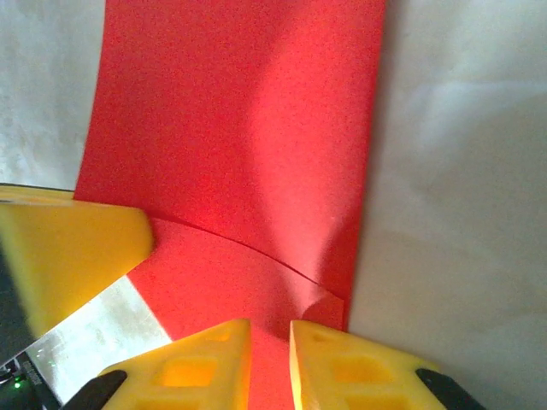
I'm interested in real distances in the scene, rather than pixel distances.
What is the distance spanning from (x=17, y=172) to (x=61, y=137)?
99mm

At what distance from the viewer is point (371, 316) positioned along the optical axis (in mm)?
76

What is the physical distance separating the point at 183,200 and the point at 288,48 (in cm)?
5.8

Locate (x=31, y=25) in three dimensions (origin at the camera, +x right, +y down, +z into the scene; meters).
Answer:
(-0.116, -0.088, 0.160)

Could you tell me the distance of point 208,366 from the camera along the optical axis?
0.070m

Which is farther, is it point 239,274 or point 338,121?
point 239,274

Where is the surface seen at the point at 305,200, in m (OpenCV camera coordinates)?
(0.007, -0.002, 0.079)

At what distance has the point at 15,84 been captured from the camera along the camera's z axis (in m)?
0.194

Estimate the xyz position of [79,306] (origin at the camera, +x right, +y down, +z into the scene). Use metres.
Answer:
(-0.053, 0.027, 0.091)

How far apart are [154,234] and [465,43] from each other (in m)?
0.106

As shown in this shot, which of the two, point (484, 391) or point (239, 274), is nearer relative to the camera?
point (484, 391)

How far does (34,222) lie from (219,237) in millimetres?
47

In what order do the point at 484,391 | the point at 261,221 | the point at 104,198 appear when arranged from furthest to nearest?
the point at 104,198 > the point at 261,221 > the point at 484,391

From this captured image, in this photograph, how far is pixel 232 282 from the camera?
0.338ft

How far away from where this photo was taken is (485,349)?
0.062 metres

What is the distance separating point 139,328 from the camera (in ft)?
0.530

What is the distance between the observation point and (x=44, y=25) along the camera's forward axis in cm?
15.0

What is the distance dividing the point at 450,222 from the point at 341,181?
2.3 centimetres

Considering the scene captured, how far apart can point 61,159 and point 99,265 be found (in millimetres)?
110

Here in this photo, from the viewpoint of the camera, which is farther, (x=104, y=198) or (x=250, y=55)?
(x=104, y=198)

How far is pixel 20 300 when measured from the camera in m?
0.081

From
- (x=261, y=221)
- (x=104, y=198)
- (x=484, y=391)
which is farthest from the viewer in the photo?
(x=104, y=198)

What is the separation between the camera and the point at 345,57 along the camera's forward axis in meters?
0.065
